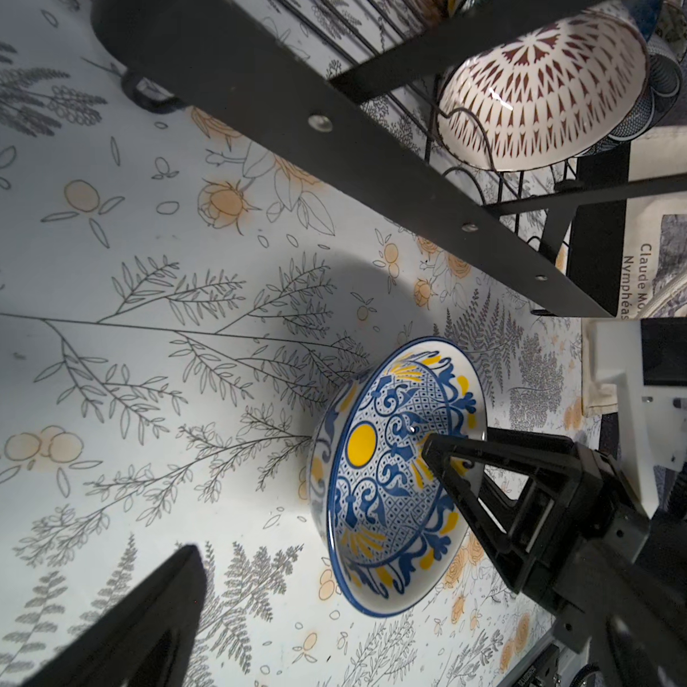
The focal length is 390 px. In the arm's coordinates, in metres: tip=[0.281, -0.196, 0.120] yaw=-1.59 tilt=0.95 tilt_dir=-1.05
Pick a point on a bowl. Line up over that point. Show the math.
Bowl: pixel (397, 477)
Where the gripper would land: (203, 466)
Error right in the picture ≈ 0.104 m
Error up in the picture ≈ -0.029 m
Picture right, in the arm's axes = (cos(yaw), sin(yaw)) = (cos(-1.59), sin(-1.59)) = (-0.019, -1.000)
Picture up, in the arm's axes = (-sin(yaw), cos(yaw)) = (1.000, -0.019)
Move = error right × picture right + error up × picture up = 0.104 × (-0.019, -1.000) + (-0.029) × (1.000, -0.019) = (-0.031, -0.103) m
Target = tip + move = (0.281, -0.196) + (-0.031, -0.103) = (0.250, -0.299) m
Distance to move = √((-0.031)² + (-0.103)²) = 0.108 m
Already lined up (within 0.02 m)? 0.108 ≥ 0.02, so no
